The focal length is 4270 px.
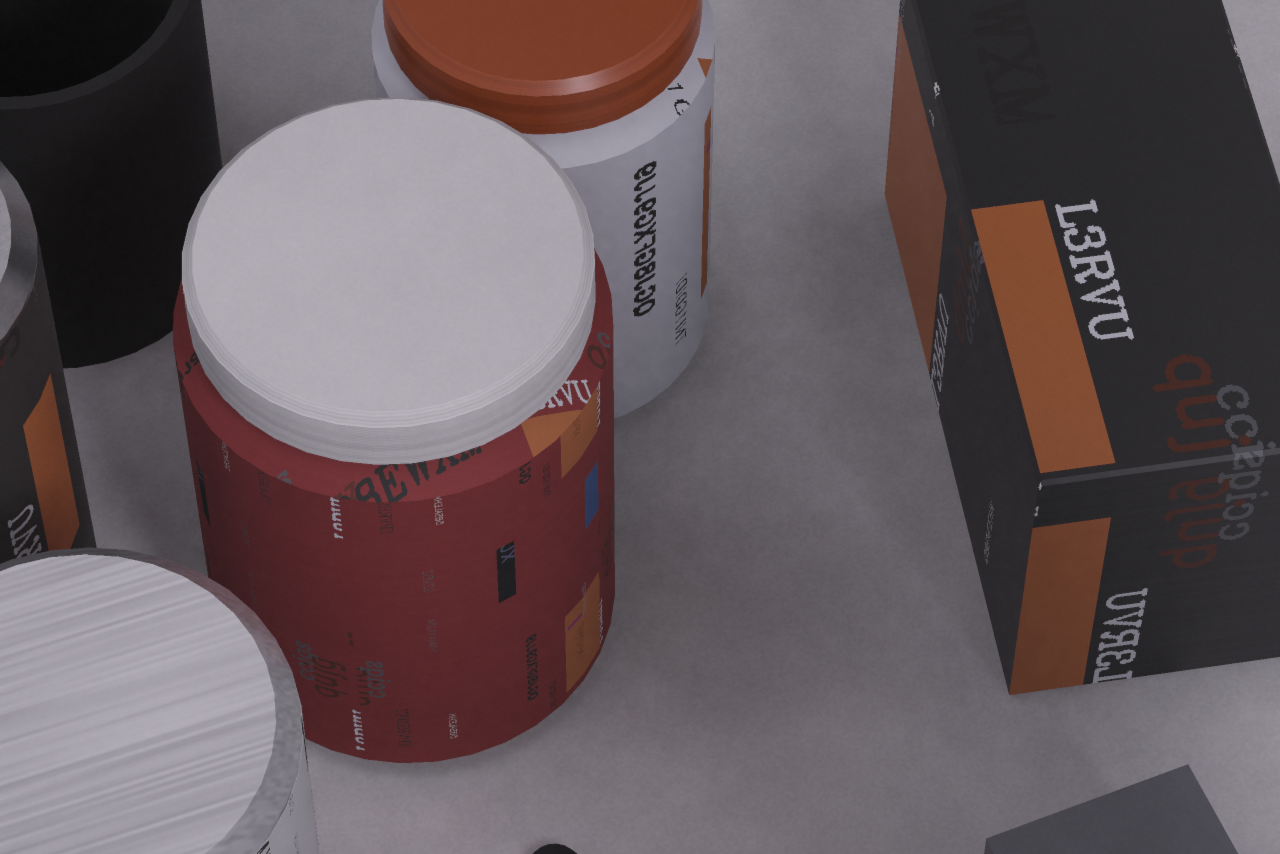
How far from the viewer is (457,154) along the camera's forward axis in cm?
75.3

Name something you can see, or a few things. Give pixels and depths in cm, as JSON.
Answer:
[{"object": "jar", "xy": [404, 420], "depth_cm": 72.2}]

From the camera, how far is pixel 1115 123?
810 mm

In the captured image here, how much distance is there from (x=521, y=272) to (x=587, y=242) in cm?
1.3

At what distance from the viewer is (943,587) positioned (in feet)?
2.749

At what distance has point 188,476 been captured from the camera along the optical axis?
0.853 metres

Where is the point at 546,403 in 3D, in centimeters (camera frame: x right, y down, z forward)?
(-1.6, -0.4, 74.2)

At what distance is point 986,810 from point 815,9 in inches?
7.86

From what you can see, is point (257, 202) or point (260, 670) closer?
point (260, 670)

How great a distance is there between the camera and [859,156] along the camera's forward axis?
89.9cm

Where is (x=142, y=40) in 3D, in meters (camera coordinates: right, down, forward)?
(-0.102, -0.079, 0.874)

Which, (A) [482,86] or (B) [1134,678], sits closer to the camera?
(A) [482,86]

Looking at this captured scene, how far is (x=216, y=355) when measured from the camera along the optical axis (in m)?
0.730

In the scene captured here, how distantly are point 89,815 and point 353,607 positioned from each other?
9.4 centimetres

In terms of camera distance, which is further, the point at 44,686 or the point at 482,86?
the point at 482,86

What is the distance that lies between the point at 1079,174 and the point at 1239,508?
71mm

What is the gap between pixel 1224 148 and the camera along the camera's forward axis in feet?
2.646

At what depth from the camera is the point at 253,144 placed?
75.5 cm
